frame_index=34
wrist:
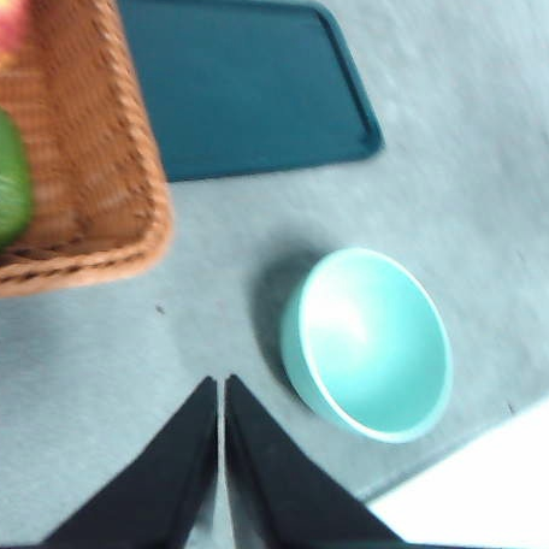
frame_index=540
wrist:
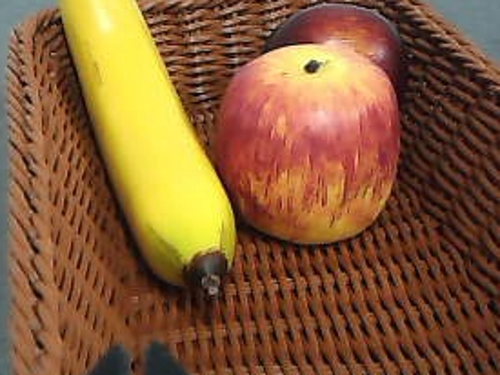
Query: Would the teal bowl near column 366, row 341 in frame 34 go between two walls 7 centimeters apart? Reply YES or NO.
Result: NO
